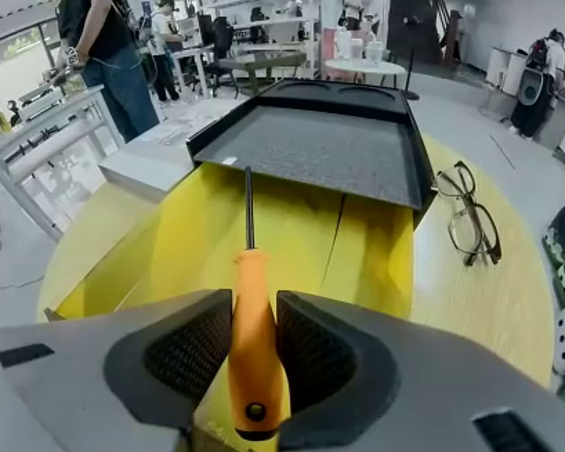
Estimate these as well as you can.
greater camera distance (point (434, 226), point (380, 155)) ... Point (434, 226).
range to point (212, 166) ... 20.1cm.
point (171, 158) depth from viewpoint ... 23.2cm.
point (184, 213) z distance from camera ... 18.9cm.
deeper object, point (126, 83) vs point (321, 85) ... Point (126, 83).
real distance point (184, 213) to point (434, 226) ... 26.3cm.
